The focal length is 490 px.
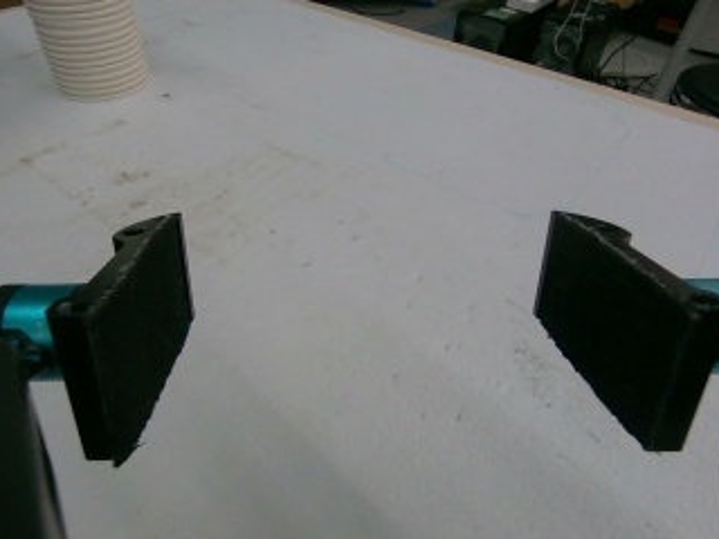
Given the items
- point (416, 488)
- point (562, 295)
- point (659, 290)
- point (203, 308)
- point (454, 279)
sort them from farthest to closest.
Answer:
1. point (454, 279)
2. point (203, 308)
3. point (416, 488)
4. point (562, 295)
5. point (659, 290)

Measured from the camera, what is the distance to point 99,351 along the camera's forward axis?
0.231 ft

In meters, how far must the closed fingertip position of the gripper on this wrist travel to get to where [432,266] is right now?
0.142

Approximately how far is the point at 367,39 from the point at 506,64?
5.37 inches

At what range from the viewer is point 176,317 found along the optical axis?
108 mm

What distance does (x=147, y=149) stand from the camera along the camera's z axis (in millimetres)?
317

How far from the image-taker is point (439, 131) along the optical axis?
0.353 m

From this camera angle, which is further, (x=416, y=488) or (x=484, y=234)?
(x=484, y=234)

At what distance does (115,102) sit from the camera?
36.5 cm

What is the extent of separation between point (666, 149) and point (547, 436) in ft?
0.858

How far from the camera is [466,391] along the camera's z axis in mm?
198

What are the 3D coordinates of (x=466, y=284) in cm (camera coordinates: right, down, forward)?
(5.1, 0.7, 24.3)

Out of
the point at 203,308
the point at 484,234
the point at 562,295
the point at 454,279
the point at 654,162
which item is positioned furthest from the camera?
the point at 654,162

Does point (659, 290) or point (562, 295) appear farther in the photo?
point (562, 295)

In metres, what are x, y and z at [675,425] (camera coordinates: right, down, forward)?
(0.050, 0.025, 0.081)

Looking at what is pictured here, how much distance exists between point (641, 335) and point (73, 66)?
0.404 meters

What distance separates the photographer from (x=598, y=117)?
1.247 ft

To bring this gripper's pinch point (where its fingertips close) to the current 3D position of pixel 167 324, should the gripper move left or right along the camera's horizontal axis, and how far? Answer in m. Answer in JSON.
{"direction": "left", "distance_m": 0.041}

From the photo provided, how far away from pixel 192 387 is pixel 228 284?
0.058 meters

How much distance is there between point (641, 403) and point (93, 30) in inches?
15.75

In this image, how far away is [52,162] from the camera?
0.982 ft

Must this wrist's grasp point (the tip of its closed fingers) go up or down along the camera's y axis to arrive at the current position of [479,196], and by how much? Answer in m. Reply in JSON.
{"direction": "up", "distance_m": 0.050}

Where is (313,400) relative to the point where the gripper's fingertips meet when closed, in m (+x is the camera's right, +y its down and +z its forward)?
(-0.019, 0.045, 0.077)

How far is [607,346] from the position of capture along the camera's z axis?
9.3cm

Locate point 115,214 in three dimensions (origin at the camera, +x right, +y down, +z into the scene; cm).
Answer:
(-13.7, -3.1, 26.4)

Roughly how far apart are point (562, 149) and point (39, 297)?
340mm

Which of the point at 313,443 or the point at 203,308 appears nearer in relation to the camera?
the point at 313,443
